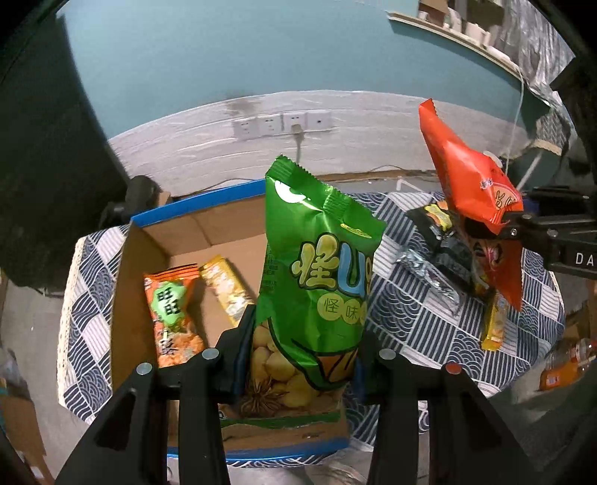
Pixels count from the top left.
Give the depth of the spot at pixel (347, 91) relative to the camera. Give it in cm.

61 cm

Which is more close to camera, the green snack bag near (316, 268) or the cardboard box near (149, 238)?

The green snack bag

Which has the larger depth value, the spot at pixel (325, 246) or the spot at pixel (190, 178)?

The spot at pixel (190, 178)

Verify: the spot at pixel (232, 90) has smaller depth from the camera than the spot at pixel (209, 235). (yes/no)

No

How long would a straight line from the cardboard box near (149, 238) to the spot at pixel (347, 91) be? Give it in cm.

72 cm

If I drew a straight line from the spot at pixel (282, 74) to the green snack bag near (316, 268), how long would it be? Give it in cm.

71 cm

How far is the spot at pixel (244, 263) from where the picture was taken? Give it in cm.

34 cm

